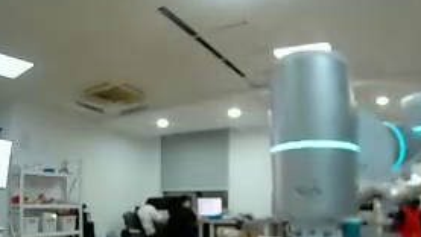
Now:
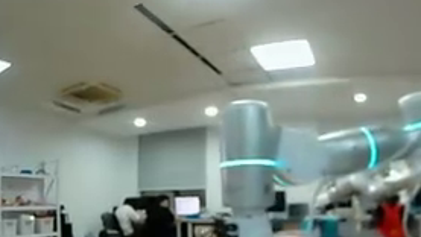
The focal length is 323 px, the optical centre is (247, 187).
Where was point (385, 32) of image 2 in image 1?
[406, 35]
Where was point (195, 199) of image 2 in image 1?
[217, 200]
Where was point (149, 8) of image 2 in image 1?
[172, 10]
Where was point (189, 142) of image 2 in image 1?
[212, 143]
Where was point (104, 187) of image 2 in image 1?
[126, 187]
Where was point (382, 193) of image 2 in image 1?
[403, 197]
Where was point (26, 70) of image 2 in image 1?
[48, 71]
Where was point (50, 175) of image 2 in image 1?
[73, 174]
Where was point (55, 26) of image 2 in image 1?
[78, 28]
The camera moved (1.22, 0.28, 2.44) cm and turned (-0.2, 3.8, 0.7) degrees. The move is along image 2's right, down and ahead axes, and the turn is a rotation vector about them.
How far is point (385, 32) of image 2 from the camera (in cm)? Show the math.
In image 1: (406, 35)
Lens distortion: too large to triangulate
Depth ~ 271.7 cm
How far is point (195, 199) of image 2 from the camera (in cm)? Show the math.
In image 1: (217, 200)
Lens distortion: small
Corrected for the turn = (217, 200) rotated by (0.2, -3.8, -0.7) degrees = (195, 199)
Parallax in x = 195 - 195 = 0 px, too small to triangulate
Depth ~ 535.7 cm
